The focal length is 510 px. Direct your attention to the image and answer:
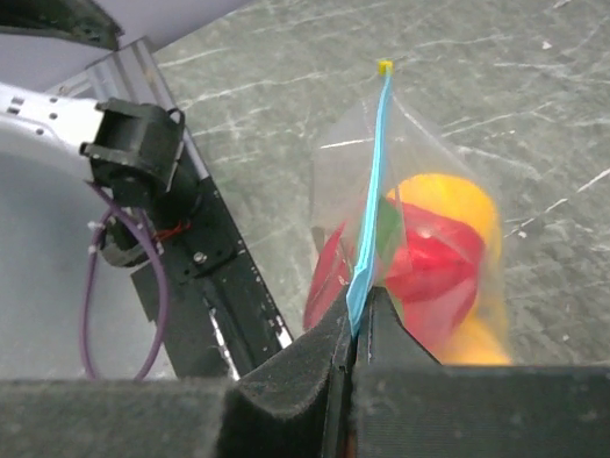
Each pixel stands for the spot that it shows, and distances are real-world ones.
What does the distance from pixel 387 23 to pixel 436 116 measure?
170mm

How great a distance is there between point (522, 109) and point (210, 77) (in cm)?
40.9

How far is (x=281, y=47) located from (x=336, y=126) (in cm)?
17.7

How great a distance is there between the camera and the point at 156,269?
0.54m

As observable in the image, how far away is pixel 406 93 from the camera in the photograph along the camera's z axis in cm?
60.6

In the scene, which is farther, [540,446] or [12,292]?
[12,292]

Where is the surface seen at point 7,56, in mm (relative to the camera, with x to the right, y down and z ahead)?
(-380, -224, 720)

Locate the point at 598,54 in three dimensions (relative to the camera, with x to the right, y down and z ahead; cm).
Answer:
(35.1, -21.0, 55.5)

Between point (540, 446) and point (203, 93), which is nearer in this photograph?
point (540, 446)

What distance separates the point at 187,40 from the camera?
2.457 ft

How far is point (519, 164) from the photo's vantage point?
52.3 cm

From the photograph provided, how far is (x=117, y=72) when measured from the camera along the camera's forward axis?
753mm

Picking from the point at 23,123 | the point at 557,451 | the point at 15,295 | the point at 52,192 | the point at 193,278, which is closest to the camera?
the point at 557,451

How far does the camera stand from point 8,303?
0.63 m

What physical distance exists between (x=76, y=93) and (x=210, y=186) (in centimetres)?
28.1

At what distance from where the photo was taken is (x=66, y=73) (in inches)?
30.37

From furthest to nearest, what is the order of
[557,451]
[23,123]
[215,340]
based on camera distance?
[215,340] → [23,123] → [557,451]

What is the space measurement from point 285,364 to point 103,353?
1.726 ft

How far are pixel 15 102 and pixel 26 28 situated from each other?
0.29m

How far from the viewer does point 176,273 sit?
1.894ft

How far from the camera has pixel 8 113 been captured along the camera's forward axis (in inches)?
18.62

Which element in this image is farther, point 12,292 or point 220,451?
point 12,292

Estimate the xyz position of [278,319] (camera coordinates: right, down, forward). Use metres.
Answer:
(-0.025, 0.092, 0.527)
